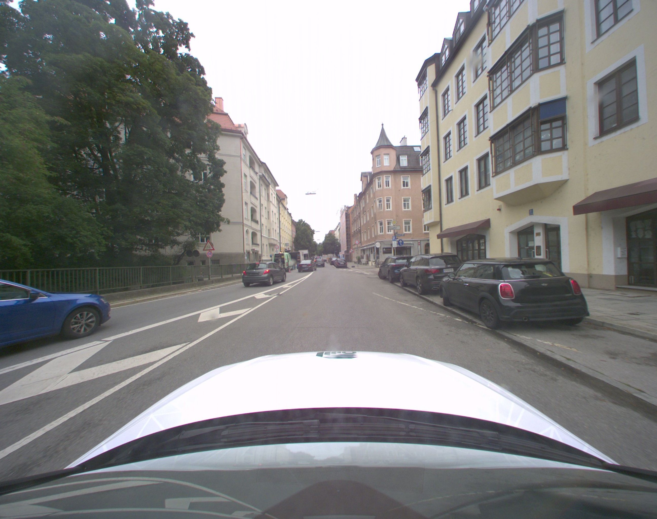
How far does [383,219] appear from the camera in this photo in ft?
121

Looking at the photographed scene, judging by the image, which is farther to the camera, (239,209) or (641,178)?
(239,209)

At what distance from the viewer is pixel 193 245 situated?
73.3 feet

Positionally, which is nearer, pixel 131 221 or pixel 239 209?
pixel 131 221

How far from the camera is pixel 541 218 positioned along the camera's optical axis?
1037cm

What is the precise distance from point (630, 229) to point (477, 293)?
6.82m

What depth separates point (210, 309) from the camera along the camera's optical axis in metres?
7.84

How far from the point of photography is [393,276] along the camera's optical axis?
14.8 metres

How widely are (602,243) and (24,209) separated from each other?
22.9 metres

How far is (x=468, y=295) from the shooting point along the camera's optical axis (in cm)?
598

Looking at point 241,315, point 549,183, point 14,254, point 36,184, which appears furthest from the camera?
point 14,254

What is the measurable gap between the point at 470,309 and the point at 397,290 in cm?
540

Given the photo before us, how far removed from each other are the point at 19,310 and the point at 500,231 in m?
16.7

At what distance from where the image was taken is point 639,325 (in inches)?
175

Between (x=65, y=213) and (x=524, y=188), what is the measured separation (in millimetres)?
21162

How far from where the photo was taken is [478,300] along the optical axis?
5.45 metres

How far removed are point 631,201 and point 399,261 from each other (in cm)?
932

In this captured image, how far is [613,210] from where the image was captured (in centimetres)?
790

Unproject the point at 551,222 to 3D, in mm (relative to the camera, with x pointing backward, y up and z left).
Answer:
(-9936, 1417, -8819)

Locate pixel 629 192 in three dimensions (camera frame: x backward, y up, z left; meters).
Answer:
(-6.85, 1.79, -8.27)

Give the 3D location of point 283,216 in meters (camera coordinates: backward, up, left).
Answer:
(-69.59, 11.71, 13.99)

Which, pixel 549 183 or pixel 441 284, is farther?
pixel 549 183

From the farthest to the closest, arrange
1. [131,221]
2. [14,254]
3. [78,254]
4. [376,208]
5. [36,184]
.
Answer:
[376,208]
[131,221]
[78,254]
[14,254]
[36,184]
